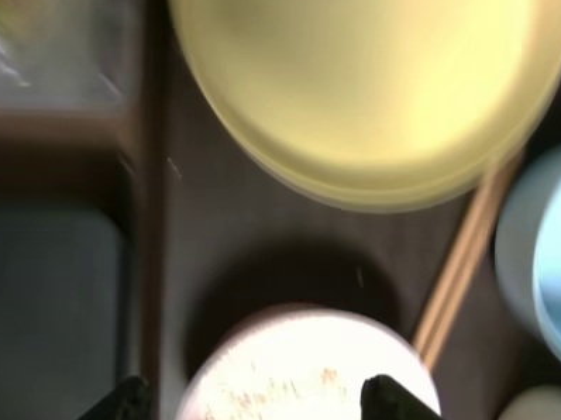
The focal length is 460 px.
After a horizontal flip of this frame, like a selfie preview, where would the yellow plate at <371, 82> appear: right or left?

Left

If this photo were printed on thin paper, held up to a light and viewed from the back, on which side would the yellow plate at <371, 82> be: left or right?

Left

